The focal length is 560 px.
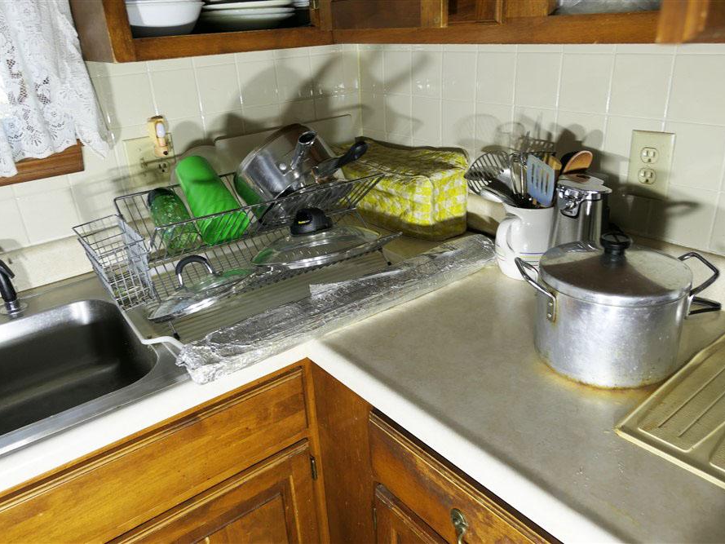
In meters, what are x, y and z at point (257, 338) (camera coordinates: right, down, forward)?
(-0.17, 0.11, 0.92)

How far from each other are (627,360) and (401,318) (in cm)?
38

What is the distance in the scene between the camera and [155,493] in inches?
34.1

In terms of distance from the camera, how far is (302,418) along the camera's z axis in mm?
1027

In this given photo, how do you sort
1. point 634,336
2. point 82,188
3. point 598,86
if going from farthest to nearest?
point 82,188
point 598,86
point 634,336

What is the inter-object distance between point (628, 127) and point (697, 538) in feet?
2.35

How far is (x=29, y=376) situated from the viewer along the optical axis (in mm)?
1140

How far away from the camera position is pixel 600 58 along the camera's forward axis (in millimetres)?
1023

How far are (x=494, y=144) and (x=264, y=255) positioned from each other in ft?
1.91

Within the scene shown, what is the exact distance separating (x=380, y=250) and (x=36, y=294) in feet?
2.49

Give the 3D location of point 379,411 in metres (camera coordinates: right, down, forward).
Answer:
(0.03, 0.22, 0.87)

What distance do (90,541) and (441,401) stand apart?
22.1 inches

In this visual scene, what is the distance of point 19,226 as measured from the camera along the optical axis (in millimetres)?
1193

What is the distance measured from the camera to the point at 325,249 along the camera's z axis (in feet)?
3.60

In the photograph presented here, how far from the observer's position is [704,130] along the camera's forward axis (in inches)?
36.6

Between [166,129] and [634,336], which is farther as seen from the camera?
[166,129]

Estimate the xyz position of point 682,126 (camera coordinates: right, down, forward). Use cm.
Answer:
(54, -25, 95)

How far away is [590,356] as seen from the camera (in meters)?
0.78

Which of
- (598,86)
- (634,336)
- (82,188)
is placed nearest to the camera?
(634,336)

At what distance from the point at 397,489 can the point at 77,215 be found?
3.05 feet

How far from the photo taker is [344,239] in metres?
1.13

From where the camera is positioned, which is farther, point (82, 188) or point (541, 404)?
point (82, 188)

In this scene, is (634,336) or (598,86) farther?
(598,86)
